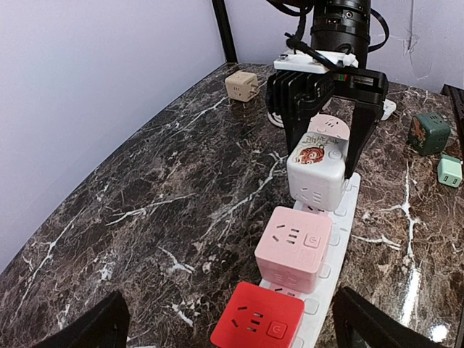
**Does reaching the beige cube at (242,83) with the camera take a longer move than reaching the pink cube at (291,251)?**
yes

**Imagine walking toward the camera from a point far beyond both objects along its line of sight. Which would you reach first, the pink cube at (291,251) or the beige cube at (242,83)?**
the beige cube

